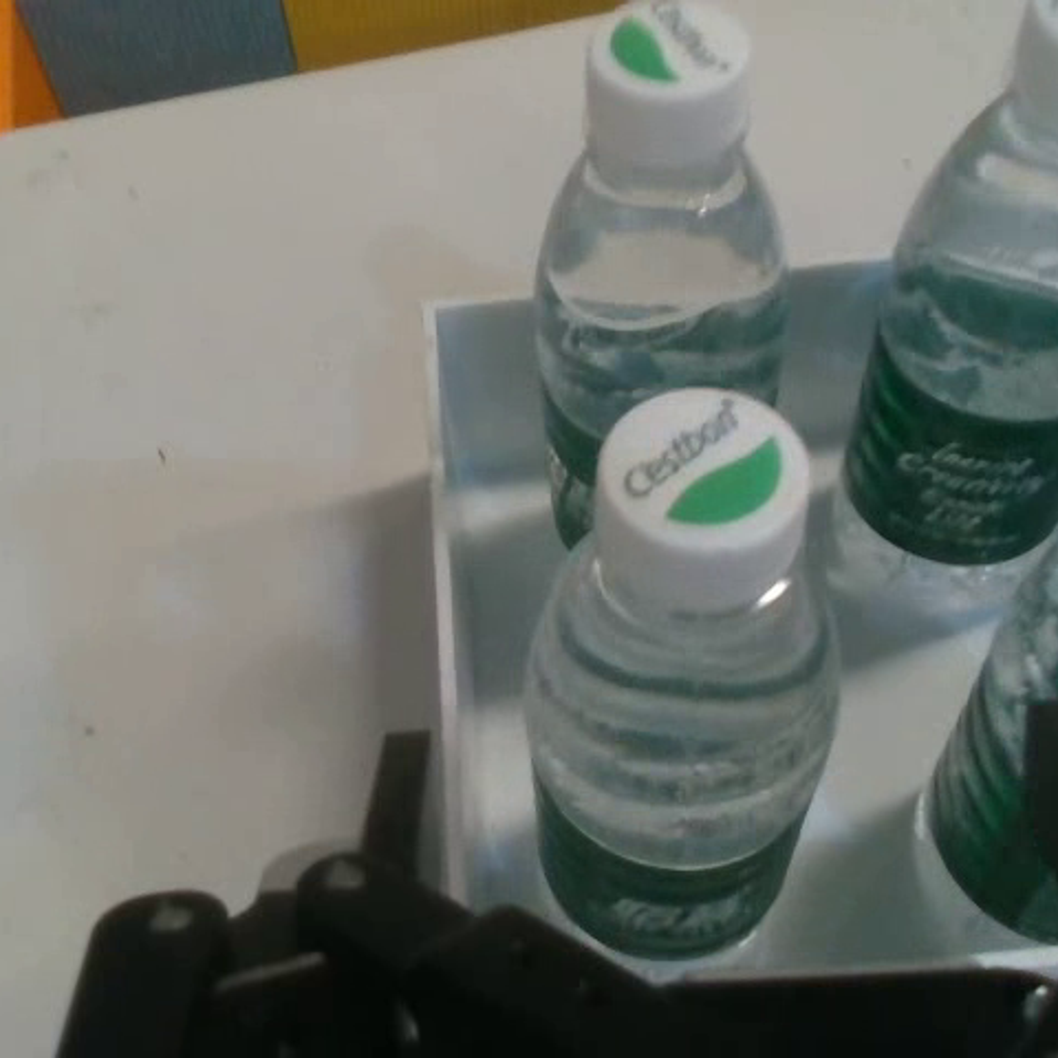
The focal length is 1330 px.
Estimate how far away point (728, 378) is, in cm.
30.6
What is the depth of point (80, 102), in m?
0.849
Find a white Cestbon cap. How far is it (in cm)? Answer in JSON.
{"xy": [702, 472], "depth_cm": 19.8}
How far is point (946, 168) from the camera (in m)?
0.298
